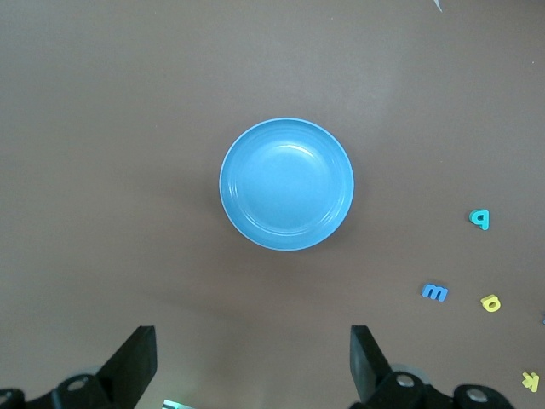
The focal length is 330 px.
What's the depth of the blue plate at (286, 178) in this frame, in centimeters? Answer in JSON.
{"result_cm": 49.9}

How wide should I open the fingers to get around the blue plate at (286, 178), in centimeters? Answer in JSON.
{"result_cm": 19.6}

